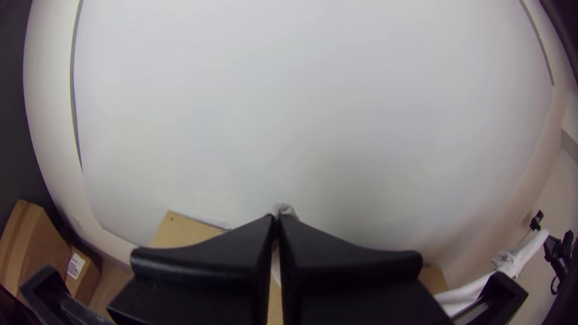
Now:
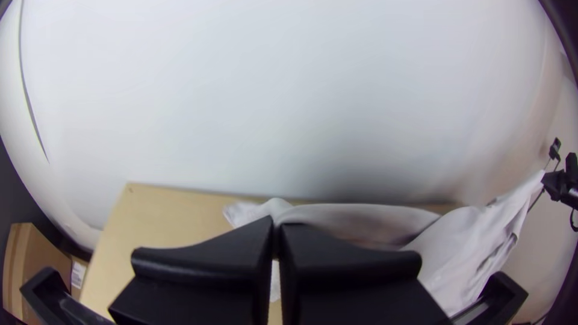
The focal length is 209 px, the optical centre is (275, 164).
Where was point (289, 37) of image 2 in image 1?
[331, 144]
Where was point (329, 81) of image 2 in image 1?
[350, 177]
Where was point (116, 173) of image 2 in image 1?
[159, 200]
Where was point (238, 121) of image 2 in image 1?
[279, 192]
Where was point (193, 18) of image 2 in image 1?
[267, 112]
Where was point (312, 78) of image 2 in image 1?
[338, 173]
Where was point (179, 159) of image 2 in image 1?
[223, 206]
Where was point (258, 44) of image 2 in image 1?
[309, 145]
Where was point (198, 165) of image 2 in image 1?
[238, 214]
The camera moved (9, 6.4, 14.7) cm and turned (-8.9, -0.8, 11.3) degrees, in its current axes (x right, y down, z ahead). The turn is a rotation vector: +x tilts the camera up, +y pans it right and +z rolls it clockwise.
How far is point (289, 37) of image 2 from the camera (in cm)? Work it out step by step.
In image 1: (331, 144)
Lens distortion: too large to triangulate
Estimated depth ≈ 28.1 cm
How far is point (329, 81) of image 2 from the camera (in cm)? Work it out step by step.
In image 1: (350, 177)
Lens distortion: too large to triangulate
Estimated depth ≈ 33.5 cm
